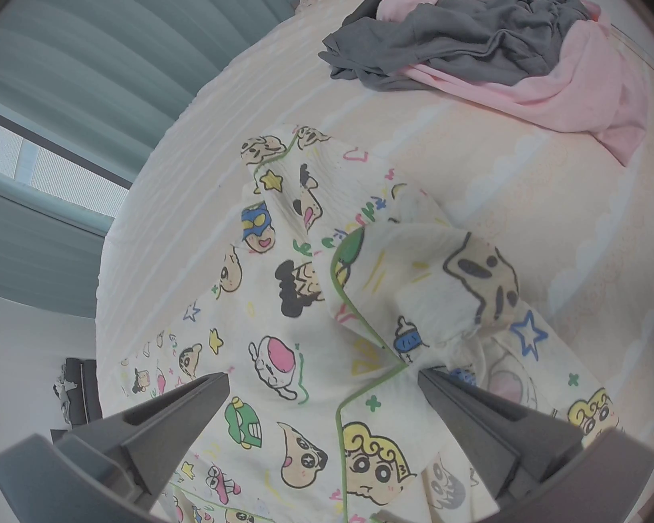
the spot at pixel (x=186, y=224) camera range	0.264 m.
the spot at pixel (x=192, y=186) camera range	0.293 m.
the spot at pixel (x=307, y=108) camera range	0.213 m.
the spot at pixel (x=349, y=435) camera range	0.093 m.
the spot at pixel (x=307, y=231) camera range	0.144 m.
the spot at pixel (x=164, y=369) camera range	0.196 m.
